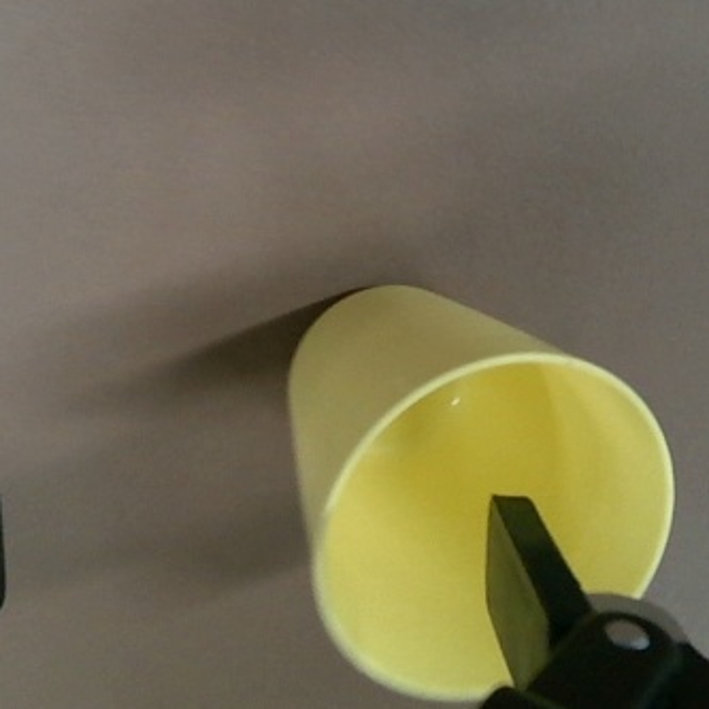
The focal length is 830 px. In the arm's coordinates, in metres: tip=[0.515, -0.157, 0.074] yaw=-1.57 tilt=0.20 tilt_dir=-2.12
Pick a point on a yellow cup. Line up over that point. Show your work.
Yellow cup: at (397, 520)
Spot straight below the gripper: (214, 400)
Error right in the picture ≈ 0.045 m
Error up in the picture ≈ -0.025 m
Picture right, in the arm's axes = (cos(yaw), sin(yaw)) = (cos(-1.57), sin(-1.57)) = (0.001, -1.000)
Picture up, in the arm's axes = (-sin(yaw), cos(yaw)) = (1.000, 0.001)
Move = error right * picture right + error up * picture up = 0.045 * (0.001, -1.000) + (-0.025) * (1.000, 0.001) = (-0.025, -0.045) m
New position = tip + move = (0.515, -0.157) + (-0.025, -0.045) = (0.490, -0.202) m
Distance to move = sqrt((-0.025)^2 + (-0.045)^2) = 0.051 m
Lined up already (within 0.02 m)? 0.051 >= 0.02, so no
